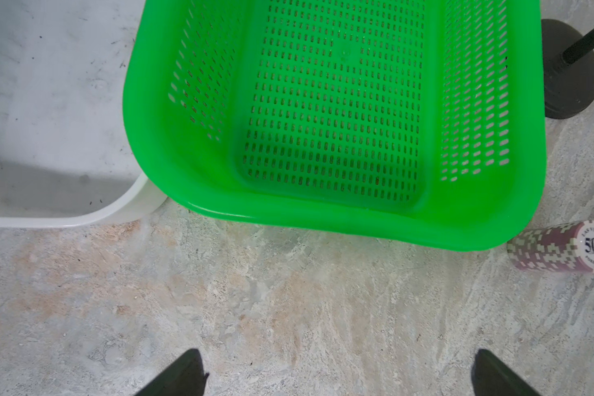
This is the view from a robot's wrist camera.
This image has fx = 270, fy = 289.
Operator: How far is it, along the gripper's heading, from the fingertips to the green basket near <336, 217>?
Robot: ~7.9 cm.
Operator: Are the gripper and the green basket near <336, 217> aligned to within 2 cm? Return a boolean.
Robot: True
